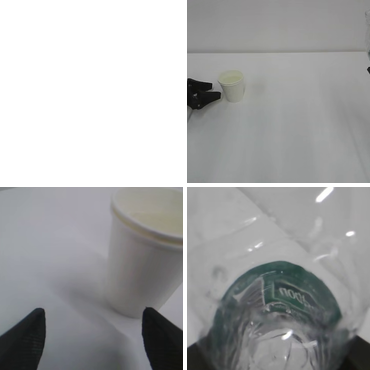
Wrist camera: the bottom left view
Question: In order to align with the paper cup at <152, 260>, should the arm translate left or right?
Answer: right

